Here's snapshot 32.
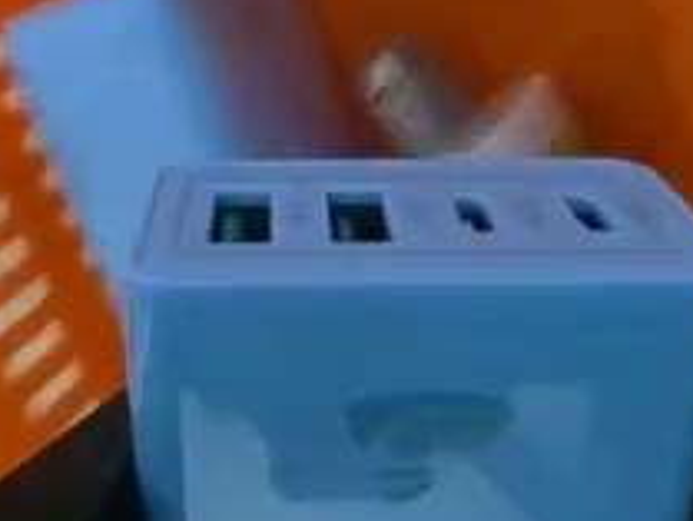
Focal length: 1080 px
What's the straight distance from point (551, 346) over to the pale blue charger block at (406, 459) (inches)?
0.5 inches

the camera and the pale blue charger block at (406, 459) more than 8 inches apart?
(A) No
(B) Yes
A

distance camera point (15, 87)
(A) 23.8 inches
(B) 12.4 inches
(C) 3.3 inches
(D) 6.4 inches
D

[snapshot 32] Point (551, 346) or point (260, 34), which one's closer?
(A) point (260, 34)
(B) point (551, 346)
B

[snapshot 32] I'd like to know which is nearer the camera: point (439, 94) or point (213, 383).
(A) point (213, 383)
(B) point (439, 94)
A

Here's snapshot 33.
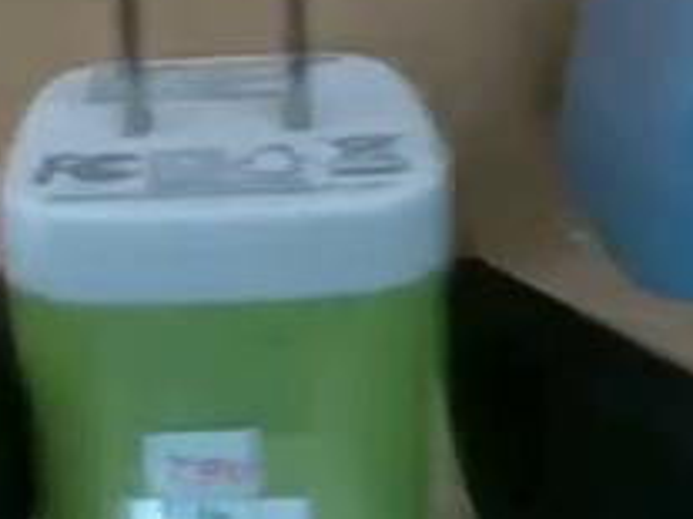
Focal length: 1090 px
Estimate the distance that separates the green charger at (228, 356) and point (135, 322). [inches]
0.3 inches

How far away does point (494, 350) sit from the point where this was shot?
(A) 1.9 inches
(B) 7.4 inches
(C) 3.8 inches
C

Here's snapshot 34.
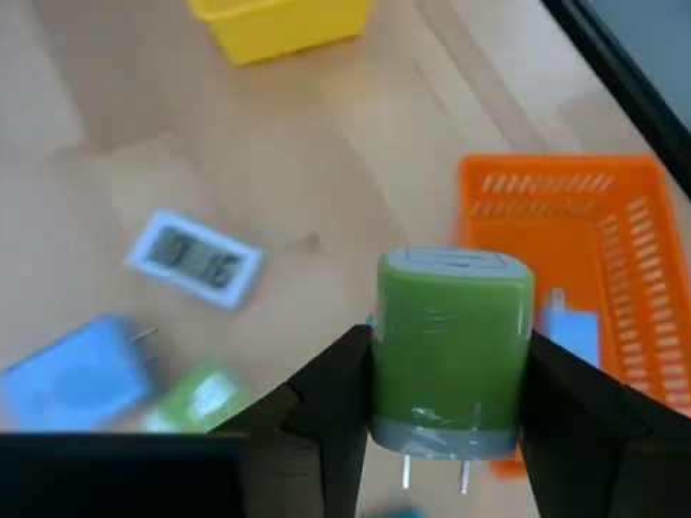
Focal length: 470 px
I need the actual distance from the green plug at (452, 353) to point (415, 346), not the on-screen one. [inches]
0.3 inches

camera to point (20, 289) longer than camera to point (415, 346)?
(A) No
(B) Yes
B

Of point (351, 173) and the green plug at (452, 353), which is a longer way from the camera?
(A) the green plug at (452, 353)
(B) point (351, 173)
B

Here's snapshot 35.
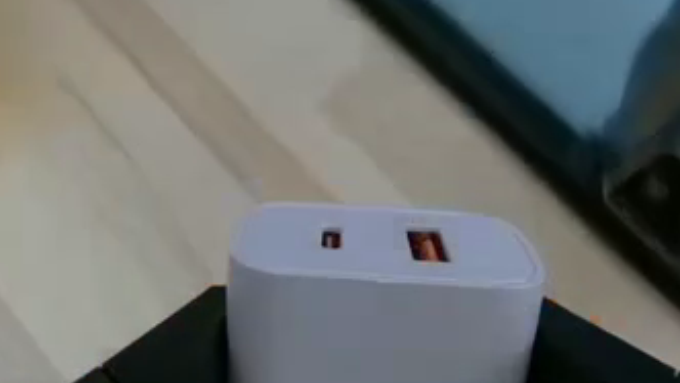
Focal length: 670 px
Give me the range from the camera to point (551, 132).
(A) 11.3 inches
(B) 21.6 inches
A

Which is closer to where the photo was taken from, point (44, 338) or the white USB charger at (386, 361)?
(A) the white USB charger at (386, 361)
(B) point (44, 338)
A

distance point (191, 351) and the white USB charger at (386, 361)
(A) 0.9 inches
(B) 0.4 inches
A

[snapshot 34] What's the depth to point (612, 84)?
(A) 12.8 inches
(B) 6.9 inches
A

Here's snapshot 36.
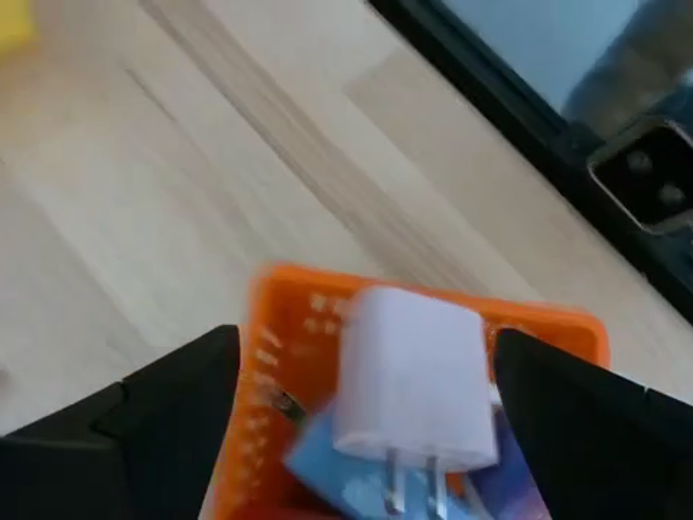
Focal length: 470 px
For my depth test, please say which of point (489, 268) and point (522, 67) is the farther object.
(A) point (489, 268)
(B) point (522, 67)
B

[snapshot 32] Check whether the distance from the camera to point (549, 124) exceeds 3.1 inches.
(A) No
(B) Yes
B

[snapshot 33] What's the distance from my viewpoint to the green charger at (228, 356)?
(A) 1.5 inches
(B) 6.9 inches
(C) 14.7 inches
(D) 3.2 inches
D

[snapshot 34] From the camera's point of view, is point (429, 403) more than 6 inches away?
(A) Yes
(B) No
B

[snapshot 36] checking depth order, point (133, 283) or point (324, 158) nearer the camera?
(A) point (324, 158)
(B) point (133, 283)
B

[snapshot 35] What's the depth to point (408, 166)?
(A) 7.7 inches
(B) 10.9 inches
B

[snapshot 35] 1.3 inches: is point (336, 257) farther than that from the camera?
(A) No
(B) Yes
B

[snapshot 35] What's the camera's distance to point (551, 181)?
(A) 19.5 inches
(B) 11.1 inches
B

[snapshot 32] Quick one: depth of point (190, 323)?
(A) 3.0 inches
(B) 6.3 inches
A

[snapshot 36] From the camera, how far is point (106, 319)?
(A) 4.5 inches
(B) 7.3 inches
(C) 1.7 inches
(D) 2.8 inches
B

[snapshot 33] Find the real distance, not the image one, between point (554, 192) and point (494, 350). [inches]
0.8 inches

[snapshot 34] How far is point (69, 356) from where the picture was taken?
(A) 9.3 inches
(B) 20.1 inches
A

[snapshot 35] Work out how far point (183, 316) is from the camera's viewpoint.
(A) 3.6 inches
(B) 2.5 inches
A

